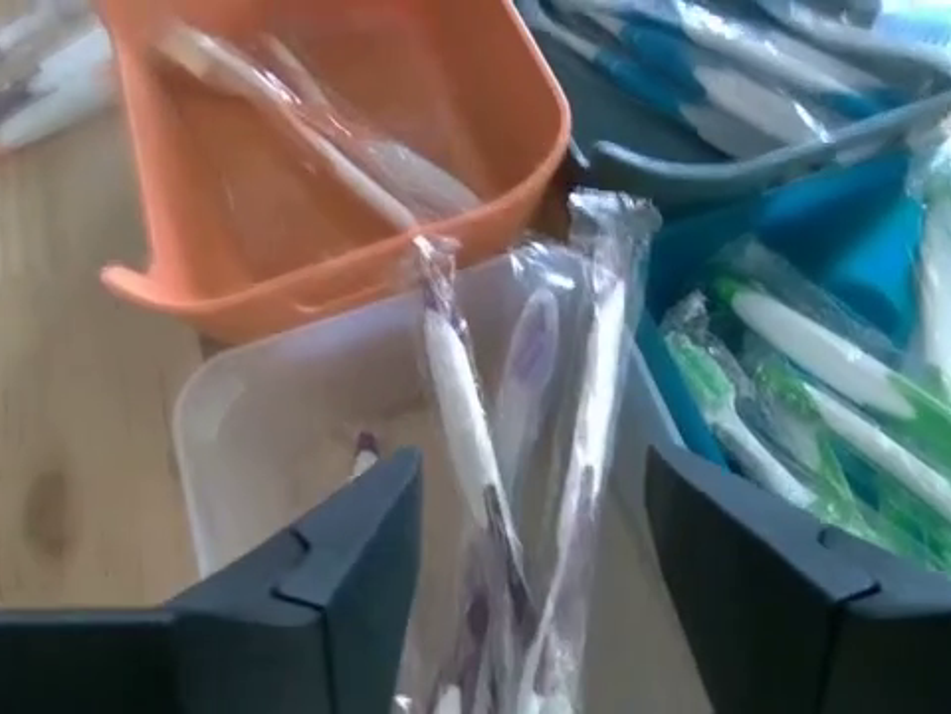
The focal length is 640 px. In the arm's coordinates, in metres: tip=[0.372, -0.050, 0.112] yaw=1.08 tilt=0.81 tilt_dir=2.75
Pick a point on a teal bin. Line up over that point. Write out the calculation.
Teal bin: pixel (789, 280)
Going straight down, the gripper lands at: (550, 536)
Offset right in the image ≈ 0.081 m
Offset up in the image ≈ 0.080 m
Image right, in the arm's axes = (cos(yaw), sin(yaw)) = (cos(1.08), sin(1.08)) = (0.471, 0.882)
Image up, in the arm's axes = (-sin(yaw), cos(yaw)) = (-0.882, 0.471)
Move = offset right × image right + offset up × image up = 0.081 × (0.471, 0.882) + 0.080 × (-0.882, 0.471) = (-0.032, 0.109) m
Target = tip + move = (0.372, -0.050) + (-0.032, 0.109) = (0.340, 0.059) m
Length of the move = √((-0.032)² + 0.109²) = 0.114 m
Lined up to begin with (within 0.02 m)? 0.114 ≥ 0.02, so no
